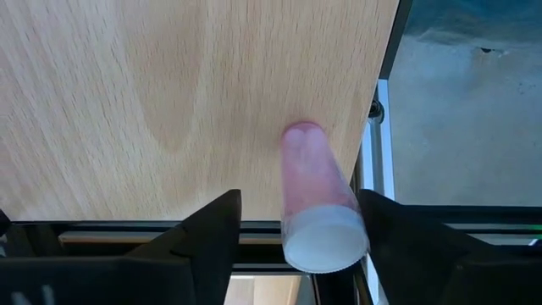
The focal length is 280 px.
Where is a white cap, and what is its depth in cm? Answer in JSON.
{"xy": [326, 240], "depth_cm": 8.1}
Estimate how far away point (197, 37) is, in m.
0.10
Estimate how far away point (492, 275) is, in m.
0.05
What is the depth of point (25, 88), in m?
0.12
